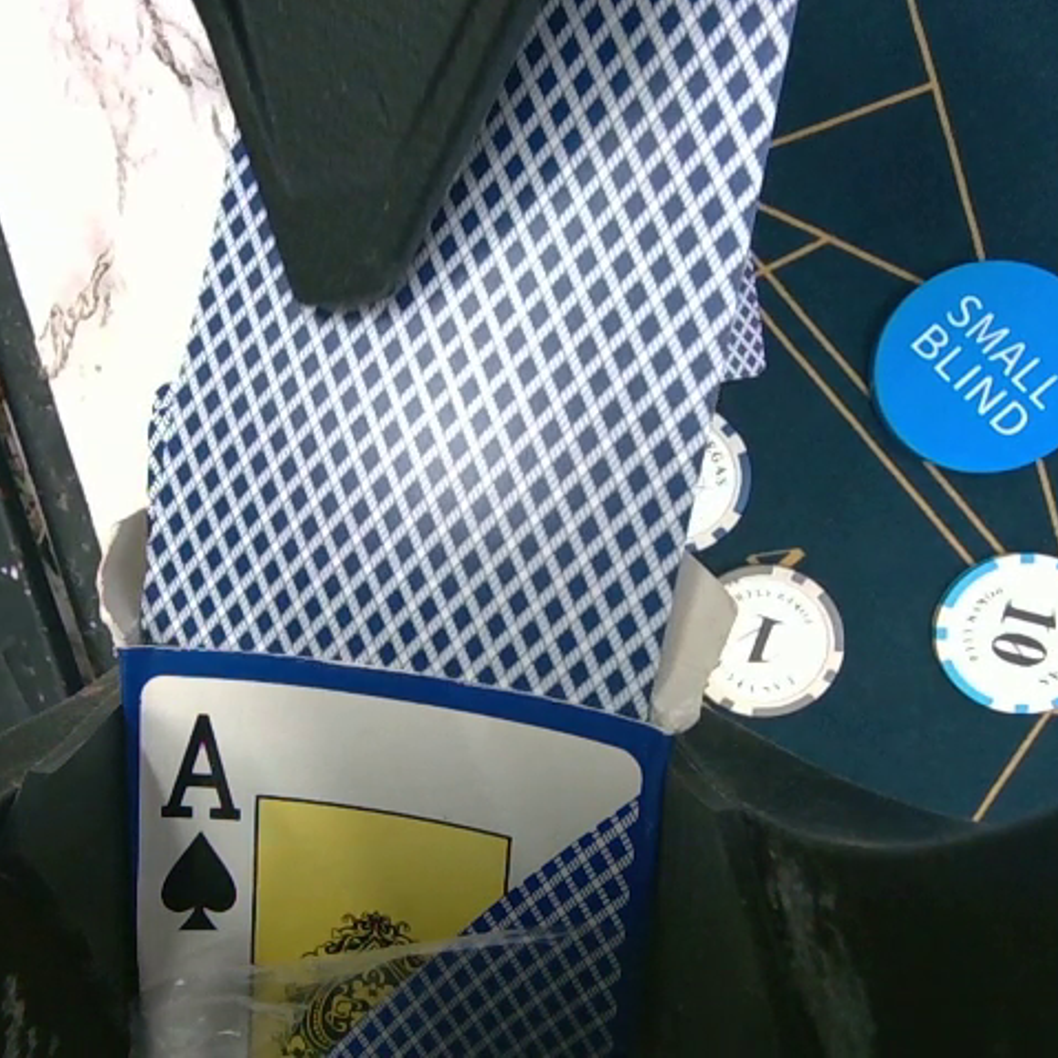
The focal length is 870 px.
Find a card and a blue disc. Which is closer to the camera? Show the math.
Card: at (334, 809), depth ≈ 10.2 cm
Blue disc: at (990, 356), depth ≈ 20.4 cm
Compare the depths: 10.2 < 20.4
Answer: card
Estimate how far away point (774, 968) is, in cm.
6.2
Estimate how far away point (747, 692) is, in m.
0.225
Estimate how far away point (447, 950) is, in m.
0.102
